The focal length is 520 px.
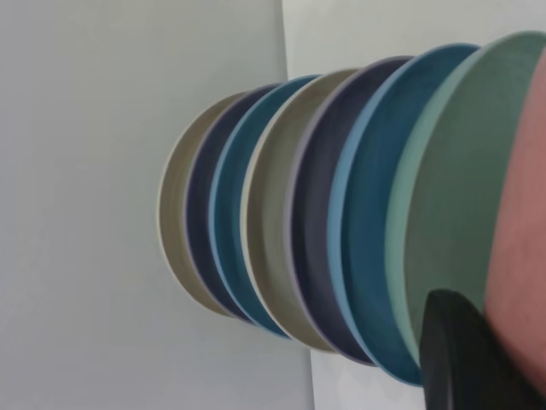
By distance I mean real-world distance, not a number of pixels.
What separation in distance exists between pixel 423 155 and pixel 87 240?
0.322 metres

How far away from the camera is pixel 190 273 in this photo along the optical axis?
36.0cm

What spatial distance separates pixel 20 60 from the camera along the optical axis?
0.410 m

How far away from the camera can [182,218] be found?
342 millimetres

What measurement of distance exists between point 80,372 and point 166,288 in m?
0.098

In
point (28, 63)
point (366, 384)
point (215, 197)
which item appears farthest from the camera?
point (366, 384)

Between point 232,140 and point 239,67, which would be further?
point 239,67

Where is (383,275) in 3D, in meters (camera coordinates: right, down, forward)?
(0.045, 0.027, 0.223)

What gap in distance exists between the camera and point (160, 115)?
18.61 inches

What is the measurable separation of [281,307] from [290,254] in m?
0.055

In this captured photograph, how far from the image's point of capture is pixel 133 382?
0.458 m

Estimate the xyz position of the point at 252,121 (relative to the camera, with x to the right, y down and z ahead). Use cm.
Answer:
(-1.5, -5.3, 31.2)

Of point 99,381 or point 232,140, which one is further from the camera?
point 99,381

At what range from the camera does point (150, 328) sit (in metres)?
0.470

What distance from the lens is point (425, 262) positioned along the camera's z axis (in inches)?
7.89

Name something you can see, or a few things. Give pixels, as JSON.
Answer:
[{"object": "pink plate", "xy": [525, 256]}]

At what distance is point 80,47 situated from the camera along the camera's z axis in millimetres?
433

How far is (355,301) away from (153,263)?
0.933 ft
